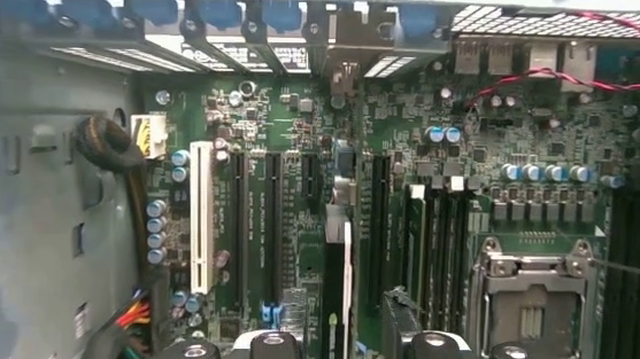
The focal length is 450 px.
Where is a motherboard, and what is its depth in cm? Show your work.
Position in the image: (432, 189)
Edges: (149, 261), (609, 214)
Span in pixels = sqrt((609 - 149)^2 + (261 - 214)^2) = 462 px
Real span: about 27.2 cm
Distance = focal length * real span / span in pixels = 450 * 27.2 / 462 = 26.5 cm
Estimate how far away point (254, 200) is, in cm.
26.5
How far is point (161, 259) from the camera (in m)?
0.26
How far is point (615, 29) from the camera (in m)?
0.21
